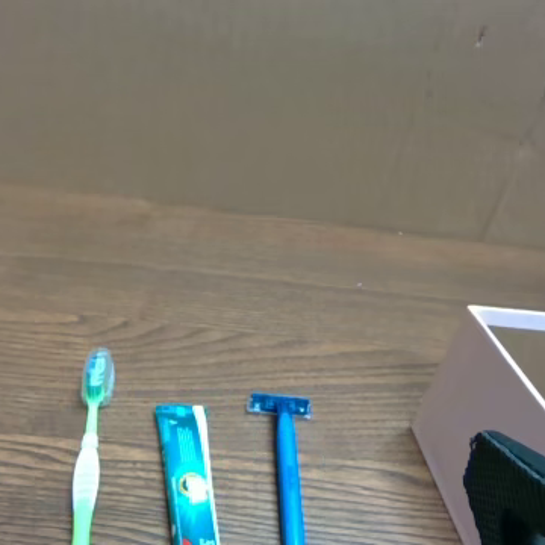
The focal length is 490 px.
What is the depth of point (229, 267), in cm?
49.4
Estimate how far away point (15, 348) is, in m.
0.351
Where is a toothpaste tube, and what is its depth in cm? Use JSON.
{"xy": [183, 424], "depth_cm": 30.1}
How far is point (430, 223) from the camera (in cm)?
63.3
